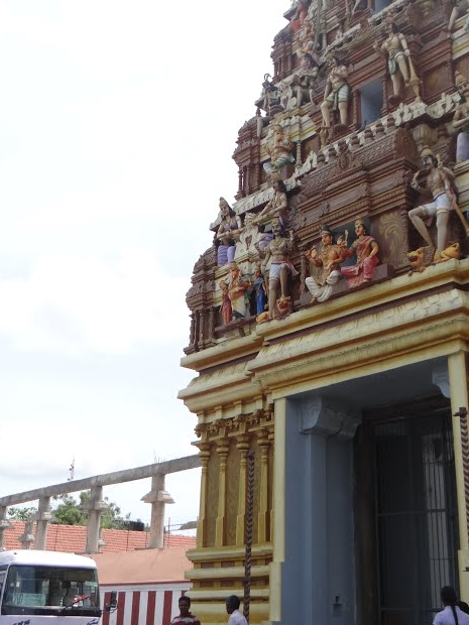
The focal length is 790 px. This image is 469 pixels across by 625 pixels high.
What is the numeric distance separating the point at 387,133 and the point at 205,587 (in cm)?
803

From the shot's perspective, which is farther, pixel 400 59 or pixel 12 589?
pixel 12 589

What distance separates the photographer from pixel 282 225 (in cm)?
1407

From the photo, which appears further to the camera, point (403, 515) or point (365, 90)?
point (365, 90)

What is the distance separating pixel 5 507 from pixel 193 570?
17358mm

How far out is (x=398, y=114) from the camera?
506 inches

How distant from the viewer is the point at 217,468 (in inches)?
548

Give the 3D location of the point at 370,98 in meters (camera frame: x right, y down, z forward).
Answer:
(2.57, -4.05, 14.88)

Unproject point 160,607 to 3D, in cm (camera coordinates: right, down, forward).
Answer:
(-162, 654, 1766)

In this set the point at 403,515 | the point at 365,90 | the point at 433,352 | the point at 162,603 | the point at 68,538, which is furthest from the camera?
the point at 68,538

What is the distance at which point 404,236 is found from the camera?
455 inches

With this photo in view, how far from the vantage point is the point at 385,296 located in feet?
36.7

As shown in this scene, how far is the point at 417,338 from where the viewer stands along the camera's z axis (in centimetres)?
1037

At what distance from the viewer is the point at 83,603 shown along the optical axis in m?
16.3

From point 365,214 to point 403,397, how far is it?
2902mm

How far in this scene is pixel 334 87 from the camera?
14.7 m

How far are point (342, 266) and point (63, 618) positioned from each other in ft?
30.0

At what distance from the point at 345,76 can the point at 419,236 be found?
4.52m

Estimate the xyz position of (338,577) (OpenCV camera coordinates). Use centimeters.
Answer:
(152, 386, 1151)

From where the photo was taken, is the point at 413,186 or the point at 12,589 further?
the point at 12,589

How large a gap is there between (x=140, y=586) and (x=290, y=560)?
826 cm

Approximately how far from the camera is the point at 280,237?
13.9 meters

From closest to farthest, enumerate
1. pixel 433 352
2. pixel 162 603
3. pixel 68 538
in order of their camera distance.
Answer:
1. pixel 433 352
2. pixel 162 603
3. pixel 68 538
